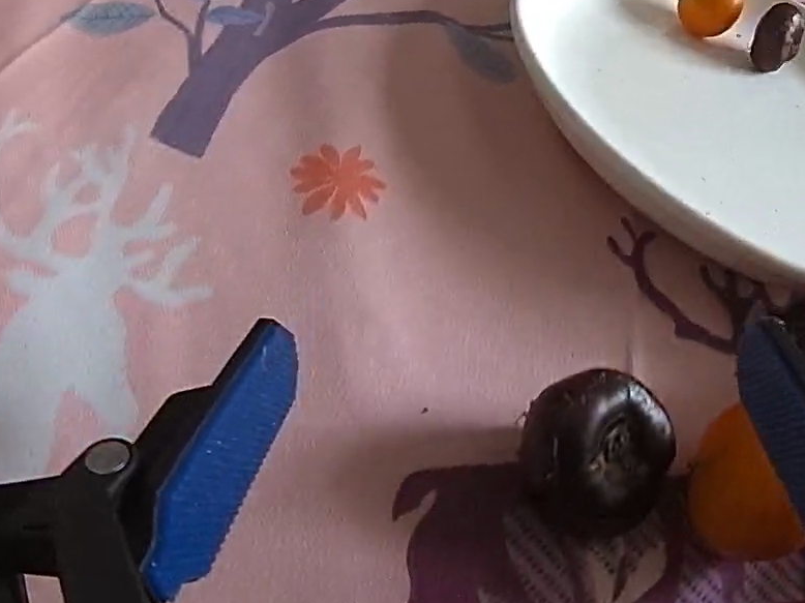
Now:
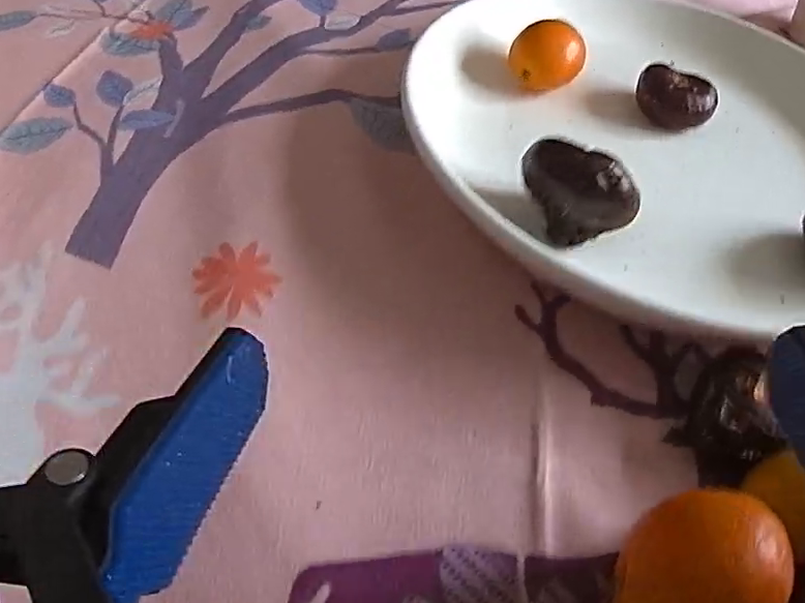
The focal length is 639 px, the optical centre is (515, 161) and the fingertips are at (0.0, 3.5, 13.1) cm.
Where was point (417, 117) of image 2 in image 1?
[529, 43]
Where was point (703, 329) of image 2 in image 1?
[783, 271]
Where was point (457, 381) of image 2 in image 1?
[554, 302]
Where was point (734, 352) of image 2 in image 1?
[802, 302]
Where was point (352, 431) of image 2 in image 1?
[456, 341]
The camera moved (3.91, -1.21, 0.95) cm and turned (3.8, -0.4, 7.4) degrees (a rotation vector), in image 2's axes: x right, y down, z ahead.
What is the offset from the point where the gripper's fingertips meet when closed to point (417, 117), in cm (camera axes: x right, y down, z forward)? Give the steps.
Match in image 1: (529, 43)
Lens distortion: small
Without the rotation = (529, 43) rotated by (-3.8, 0.4, -7.4) degrees = (521, 85)
Disparity in x = 521 - 417 = 104 px
Pixels from centre = 521 - 515 = 6 px
Depth = (focal length × move right - pixels from centre × move ahead) / disparity = (639 × 3.91 - 6 × 0.95) / 104 = (2498.49 - 5.7) / 104 = 2492.79 / 104 = 24.0 cm
Right of the camera = (x - centre x) × depth / focal length = (417 - 515) × 24.0 / 639 = -3.7 cm
Down from the camera = (y - centre y) × depth / focal length = (117 - 161) × 24.0 / 639 = -1.7 cm
From the fingertips = (right, down, depth) - fingertips = (-3.7, -1.7, 24.0) - (0.0, 3.5, 13.1) = (-3.7, -5.2, 10.9) cm
Would the fingertips close on that exact spot? no
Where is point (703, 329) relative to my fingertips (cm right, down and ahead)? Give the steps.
Match in image 1: (783, 271)
Lens distortion: too large to triangulate
Depth by eye ≈ 17.6 cm
Right of the camera ≈ 5.5 cm
Down from the camera ≈ 4.9 cm
From the fingertips = (right, down, depth) - fingertips = (5.5, 4.9, 17.6) - (0.0, 3.5, 13.1) = (5.5, 1.4, 4.5) cm
Would the fingertips close on that exact spot? no
